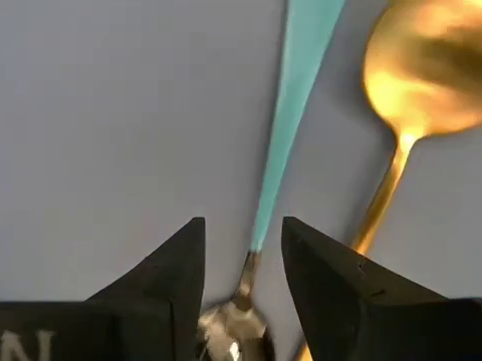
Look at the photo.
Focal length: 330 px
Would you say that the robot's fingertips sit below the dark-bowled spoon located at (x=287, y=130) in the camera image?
yes

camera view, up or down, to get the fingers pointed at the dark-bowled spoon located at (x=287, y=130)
up

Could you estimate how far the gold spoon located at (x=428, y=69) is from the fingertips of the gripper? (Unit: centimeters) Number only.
7.3

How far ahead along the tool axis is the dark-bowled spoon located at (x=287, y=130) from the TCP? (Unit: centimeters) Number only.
2.1

